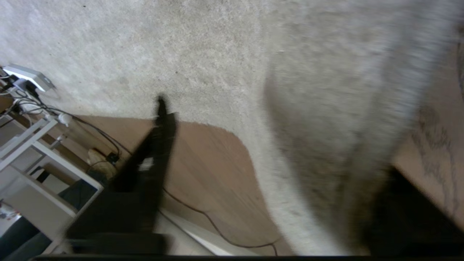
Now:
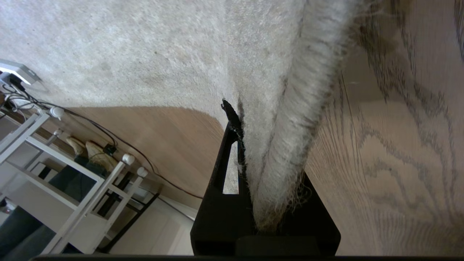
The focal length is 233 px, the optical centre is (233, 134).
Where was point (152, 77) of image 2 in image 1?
[169, 93]
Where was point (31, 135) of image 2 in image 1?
[38, 139]
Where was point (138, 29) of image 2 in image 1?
[163, 50]
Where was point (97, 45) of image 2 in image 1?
[119, 61]
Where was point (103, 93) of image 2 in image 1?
[116, 104]
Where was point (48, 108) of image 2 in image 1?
[57, 114]
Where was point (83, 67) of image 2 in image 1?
[100, 80]
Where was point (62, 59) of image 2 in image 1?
[81, 70]
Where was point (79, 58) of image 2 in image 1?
[98, 71]
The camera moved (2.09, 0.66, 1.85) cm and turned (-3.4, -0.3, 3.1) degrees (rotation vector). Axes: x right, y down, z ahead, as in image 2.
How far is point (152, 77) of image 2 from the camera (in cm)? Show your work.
Match in image 1: (169, 93)
Lens distortion: small
With the camera's turn undone = (169, 93) rotated by (3.4, 0.3, -3.1) degrees = (167, 82)
Parallax in x = 167 - 152 = 15 px
Pixels from centre = 167 - 233 = -66 px
Depth = (focal length * move right - pixels from centre * move ahead) / parallax = (233 * 2.09 - (-66) * 1.85) / 15 = (486.97 - (-122.1)) / 15 = 609.07 / 15 = 40.6 cm
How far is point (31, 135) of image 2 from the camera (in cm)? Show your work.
Match in image 1: (38, 139)
Lens distortion: too large to triangulate
Depth ~ 94.5 cm
